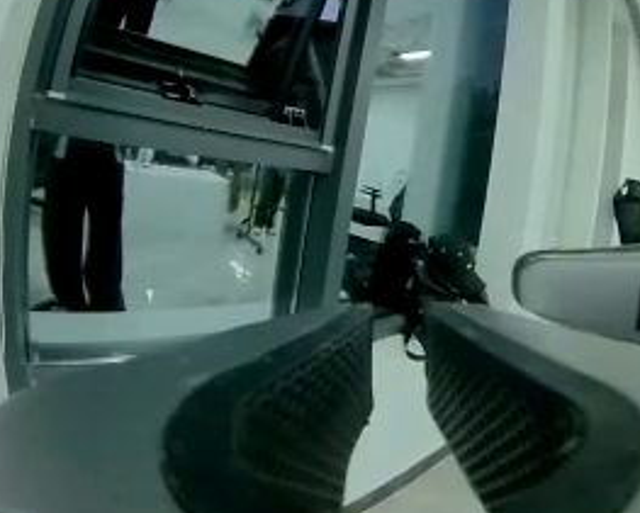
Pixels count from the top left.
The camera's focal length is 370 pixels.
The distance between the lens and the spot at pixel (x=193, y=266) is 112 cm.
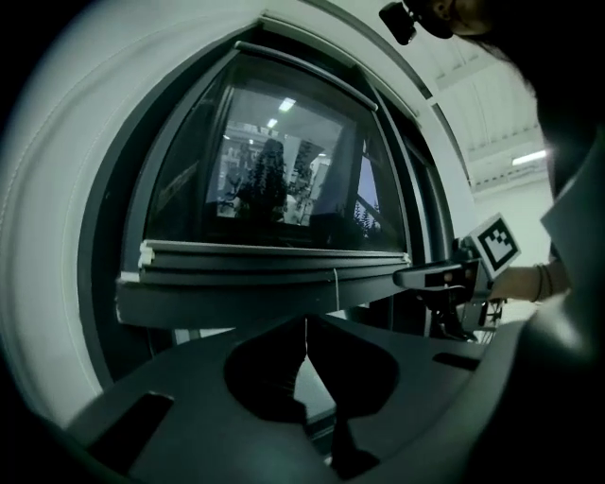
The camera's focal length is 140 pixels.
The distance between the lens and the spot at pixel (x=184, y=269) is 16 cm.
